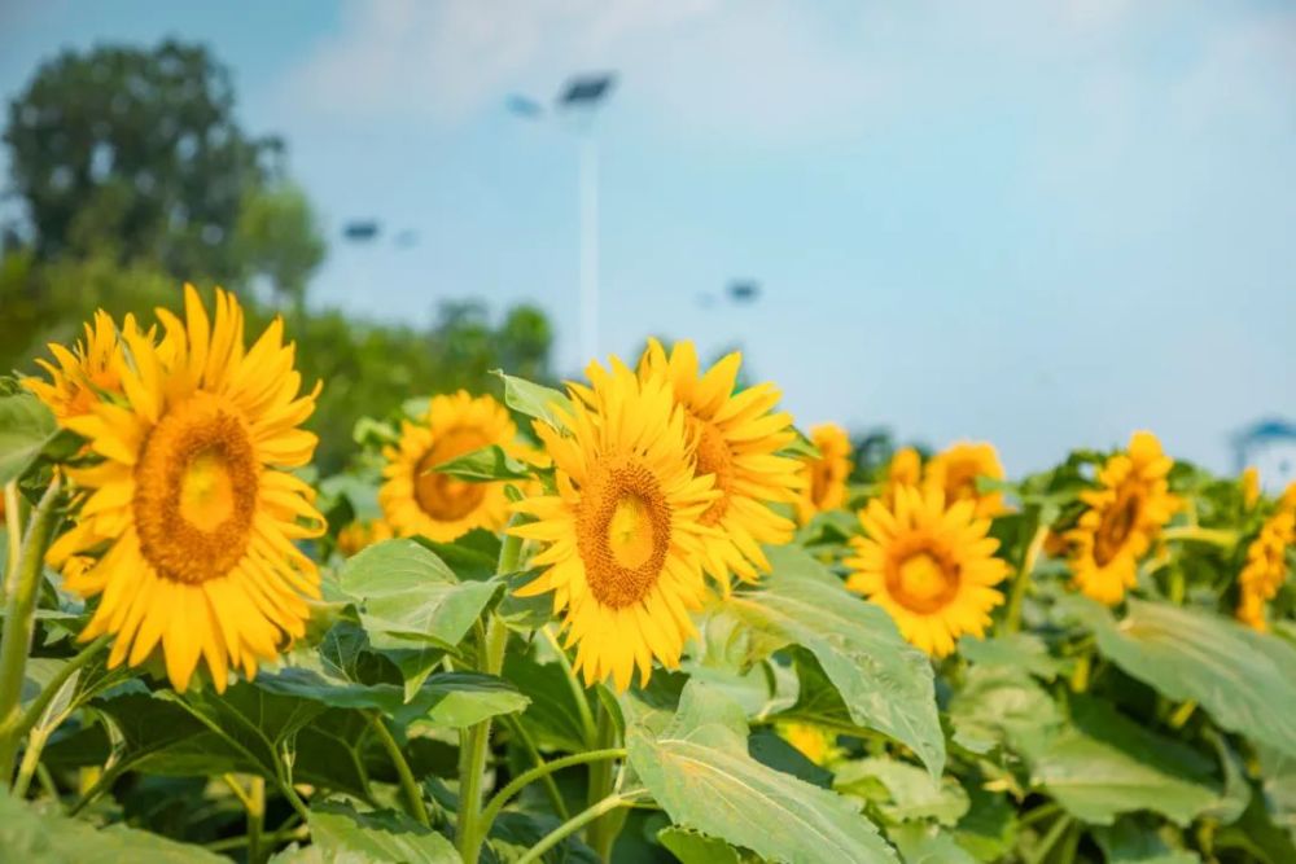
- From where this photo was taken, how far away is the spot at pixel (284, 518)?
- 119 centimetres
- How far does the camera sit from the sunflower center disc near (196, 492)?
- 115 centimetres
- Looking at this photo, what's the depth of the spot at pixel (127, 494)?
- 112 centimetres
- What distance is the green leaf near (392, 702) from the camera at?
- 124 centimetres
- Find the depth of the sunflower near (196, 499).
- 115 centimetres
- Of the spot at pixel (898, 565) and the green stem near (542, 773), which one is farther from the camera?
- the spot at pixel (898, 565)
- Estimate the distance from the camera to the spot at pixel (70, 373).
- 123 centimetres
